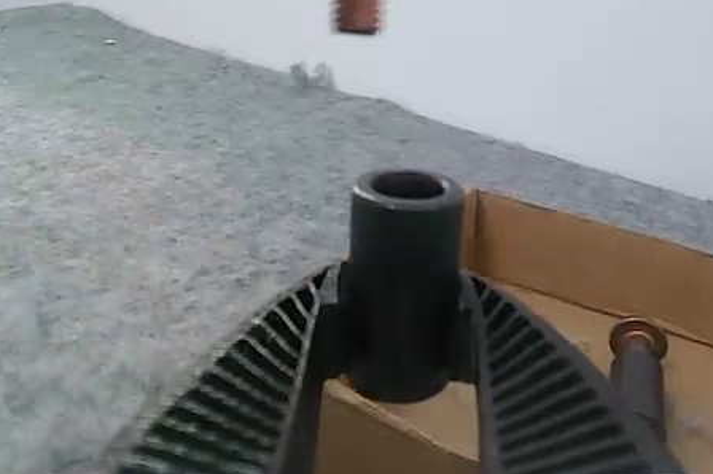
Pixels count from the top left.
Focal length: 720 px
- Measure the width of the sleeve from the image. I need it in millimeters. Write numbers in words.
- twenty millimetres
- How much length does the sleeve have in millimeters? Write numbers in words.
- thirty-eight millimetres
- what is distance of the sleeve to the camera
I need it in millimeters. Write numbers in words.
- one hundred twelve millimetres
